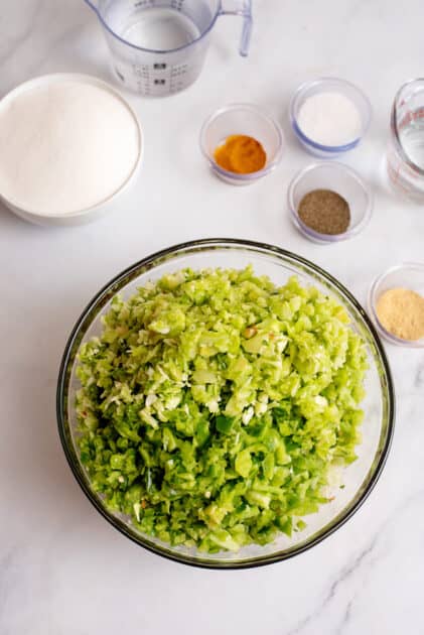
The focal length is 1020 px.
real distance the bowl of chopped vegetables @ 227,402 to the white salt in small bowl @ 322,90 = 13.3in.
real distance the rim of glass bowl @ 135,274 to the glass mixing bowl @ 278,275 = 4.4in.
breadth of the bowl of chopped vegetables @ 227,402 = 8.9in.
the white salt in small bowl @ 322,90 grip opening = 2.7in.
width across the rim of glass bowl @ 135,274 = 9.7in.
